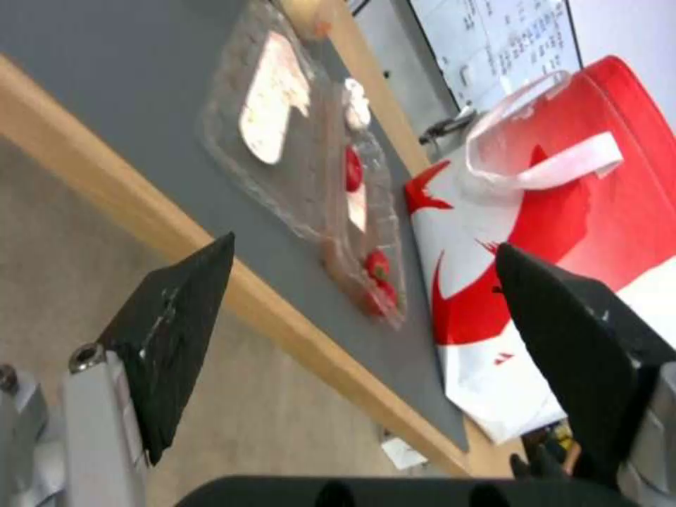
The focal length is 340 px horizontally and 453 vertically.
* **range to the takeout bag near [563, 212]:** 339 mm
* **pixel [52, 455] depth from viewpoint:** 66 mm
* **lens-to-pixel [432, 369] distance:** 401 mm
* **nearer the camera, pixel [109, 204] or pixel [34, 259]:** pixel [109, 204]
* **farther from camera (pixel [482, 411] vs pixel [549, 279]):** pixel [482, 411]
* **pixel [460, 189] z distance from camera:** 471 mm
